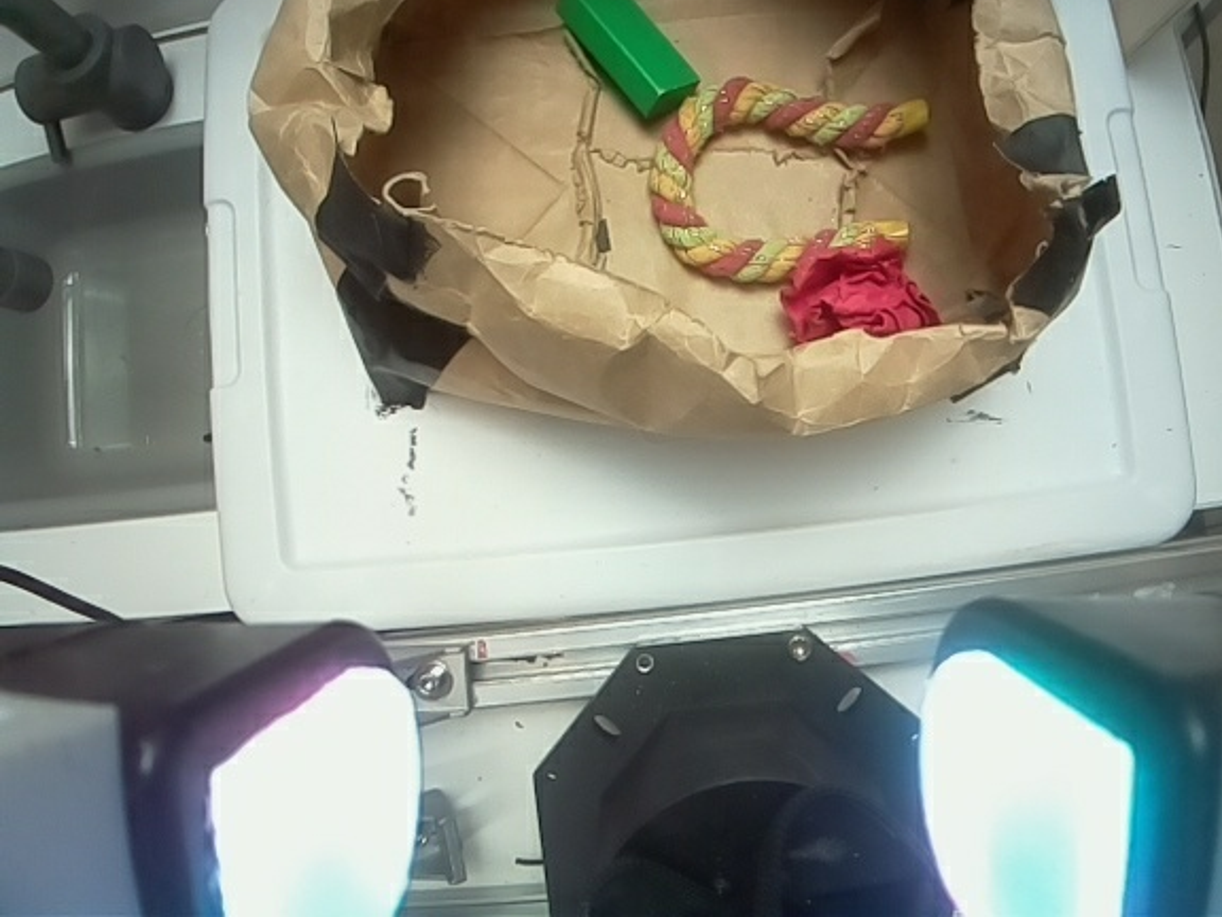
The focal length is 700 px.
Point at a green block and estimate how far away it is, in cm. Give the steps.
Pixel: (626, 45)
Edges: (594, 69), (653, 19)
Size in the image = √((653 − 594)² + (69 − 19)²) = 77 px
True size ≈ 3.1 cm
Depth = focal length × true size ÷ size in the image = 700 × 3.1 ÷ 77 = 28.2 cm
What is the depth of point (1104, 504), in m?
0.265
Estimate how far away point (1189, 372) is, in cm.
27.1
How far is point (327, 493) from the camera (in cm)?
27.5
